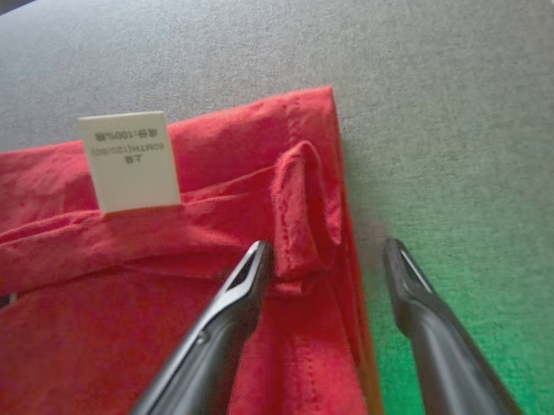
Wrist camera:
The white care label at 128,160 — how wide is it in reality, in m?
0.028 metres
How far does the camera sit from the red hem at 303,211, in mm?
94 millimetres
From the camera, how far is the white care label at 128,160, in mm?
101 millimetres
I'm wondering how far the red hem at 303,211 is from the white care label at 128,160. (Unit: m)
0.064 metres
